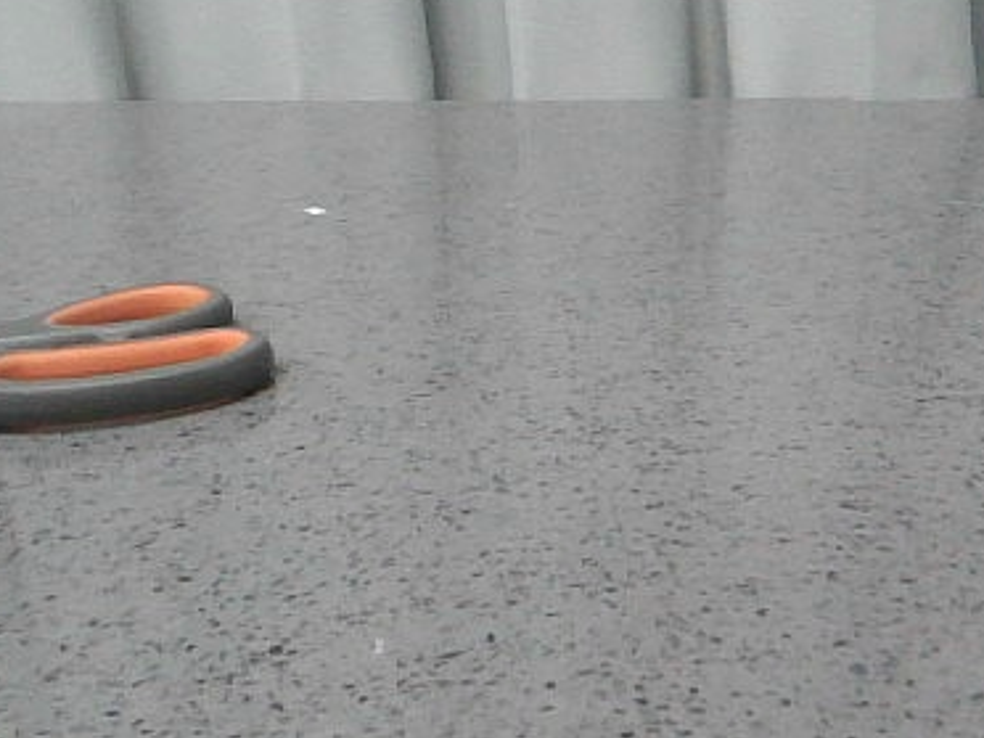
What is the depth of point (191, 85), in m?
0.710
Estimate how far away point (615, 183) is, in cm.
69.3
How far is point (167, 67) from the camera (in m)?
0.710
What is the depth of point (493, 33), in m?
0.701
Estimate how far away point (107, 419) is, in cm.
31.5
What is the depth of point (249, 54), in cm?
70.4
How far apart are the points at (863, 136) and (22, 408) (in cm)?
46.9
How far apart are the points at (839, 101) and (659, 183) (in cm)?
10.4
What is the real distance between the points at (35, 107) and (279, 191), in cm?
12.8
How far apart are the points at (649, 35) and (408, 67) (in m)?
0.125
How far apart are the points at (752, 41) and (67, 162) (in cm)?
36.7
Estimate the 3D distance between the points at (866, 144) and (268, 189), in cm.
33.4
